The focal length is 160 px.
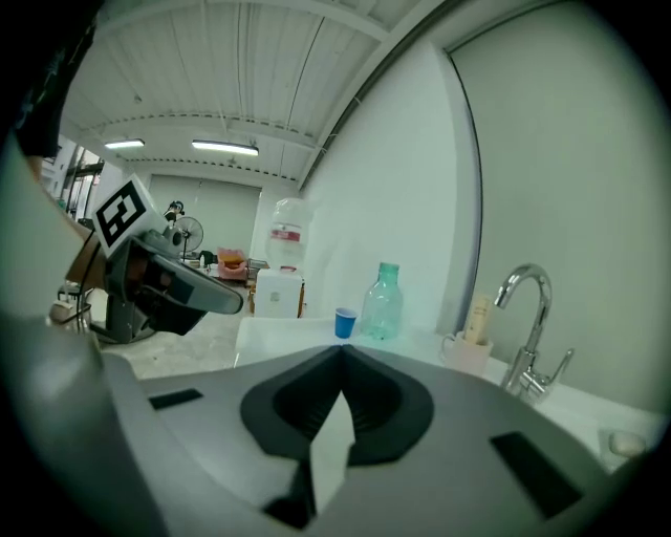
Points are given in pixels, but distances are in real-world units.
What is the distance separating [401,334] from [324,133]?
100.79 inches

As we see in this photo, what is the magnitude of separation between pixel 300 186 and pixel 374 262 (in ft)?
11.661

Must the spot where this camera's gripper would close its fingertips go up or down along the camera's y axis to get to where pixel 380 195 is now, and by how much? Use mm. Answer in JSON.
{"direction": "up", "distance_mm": 429}

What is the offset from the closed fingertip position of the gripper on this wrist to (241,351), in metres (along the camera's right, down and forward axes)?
(-0.183, 0.114, 0.153)

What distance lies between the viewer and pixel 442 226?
44.6 centimetres

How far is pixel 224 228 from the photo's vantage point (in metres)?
3.381

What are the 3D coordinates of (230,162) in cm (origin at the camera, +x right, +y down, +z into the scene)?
(-262.8, -251.4, 297.8)

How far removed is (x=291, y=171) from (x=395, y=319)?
158.97 inches

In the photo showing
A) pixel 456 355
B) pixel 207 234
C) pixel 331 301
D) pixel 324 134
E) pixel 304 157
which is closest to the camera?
pixel 456 355

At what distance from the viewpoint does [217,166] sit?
3069mm

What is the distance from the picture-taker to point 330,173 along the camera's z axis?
177.0cm

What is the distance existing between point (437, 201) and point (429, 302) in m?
0.338

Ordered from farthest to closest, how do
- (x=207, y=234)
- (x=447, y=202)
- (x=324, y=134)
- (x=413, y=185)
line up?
(x=207, y=234)
(x=324, y=134)
(x=413, y=185)
(x=447, y=202)

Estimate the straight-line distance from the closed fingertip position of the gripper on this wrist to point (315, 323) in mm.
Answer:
405

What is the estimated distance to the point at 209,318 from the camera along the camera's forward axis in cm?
167.7

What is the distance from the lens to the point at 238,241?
3518 millimetres

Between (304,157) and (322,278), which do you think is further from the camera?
(304,157)

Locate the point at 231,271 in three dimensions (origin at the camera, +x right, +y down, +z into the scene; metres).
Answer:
(-2.391, 0.108, 3.125)

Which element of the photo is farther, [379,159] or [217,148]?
[217,148]

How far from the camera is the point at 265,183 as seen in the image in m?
3.498

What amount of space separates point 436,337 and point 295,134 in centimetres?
309.1

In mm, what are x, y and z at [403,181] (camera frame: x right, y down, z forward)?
(287, -378, 636)

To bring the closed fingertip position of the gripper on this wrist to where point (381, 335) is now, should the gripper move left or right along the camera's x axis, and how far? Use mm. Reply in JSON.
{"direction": "right", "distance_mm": 136}

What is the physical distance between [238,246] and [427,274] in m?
4.147

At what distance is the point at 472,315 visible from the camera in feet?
1.011

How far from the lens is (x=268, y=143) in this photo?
2.384 meters

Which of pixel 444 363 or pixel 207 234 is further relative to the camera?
pixel 207 234
